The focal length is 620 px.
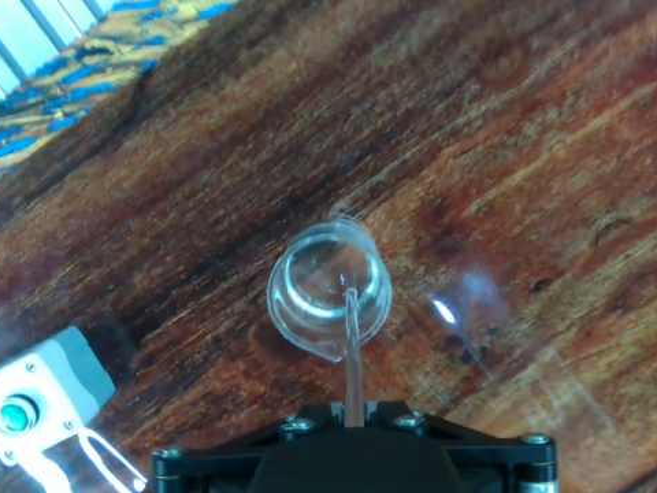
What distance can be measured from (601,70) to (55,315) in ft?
1.654

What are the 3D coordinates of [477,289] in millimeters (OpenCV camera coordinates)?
(130, 38, 535)

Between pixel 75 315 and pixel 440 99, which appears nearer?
pixel 440 99

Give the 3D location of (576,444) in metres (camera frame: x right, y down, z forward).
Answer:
(0.229, 0.182, 0.559)

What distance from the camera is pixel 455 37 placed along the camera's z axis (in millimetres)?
499

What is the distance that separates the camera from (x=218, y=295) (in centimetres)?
54.2

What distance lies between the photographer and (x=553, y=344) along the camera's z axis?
0.543 m

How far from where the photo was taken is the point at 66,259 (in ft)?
1.767

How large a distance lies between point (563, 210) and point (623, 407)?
0.193m

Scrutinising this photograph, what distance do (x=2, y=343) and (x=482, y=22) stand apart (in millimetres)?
489

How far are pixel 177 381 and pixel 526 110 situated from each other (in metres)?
0.381

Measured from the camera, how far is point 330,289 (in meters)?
0.526

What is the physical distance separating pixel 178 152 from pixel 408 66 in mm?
202

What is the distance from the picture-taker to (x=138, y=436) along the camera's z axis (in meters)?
0.566

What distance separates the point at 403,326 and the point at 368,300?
0.063 m

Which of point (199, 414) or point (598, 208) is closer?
point (598, 208)

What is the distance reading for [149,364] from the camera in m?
0.554

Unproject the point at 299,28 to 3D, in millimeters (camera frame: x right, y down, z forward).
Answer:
(-23, -175, 500)

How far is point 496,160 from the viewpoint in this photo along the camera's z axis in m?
0.515

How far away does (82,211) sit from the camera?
0.531 m

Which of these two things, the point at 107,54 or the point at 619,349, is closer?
the point at 107,54
